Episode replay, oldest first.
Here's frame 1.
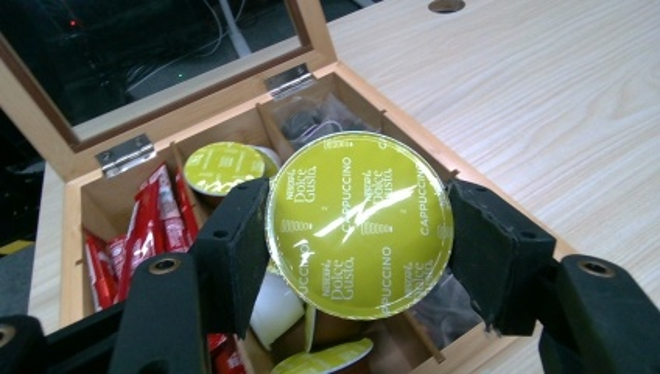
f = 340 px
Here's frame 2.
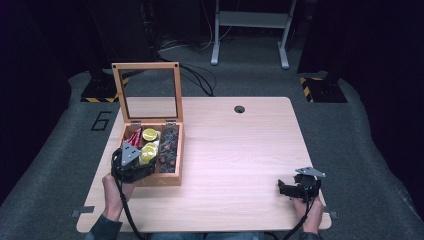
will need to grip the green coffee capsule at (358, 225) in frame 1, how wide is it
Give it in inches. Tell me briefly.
It's about 1.9 inches across.
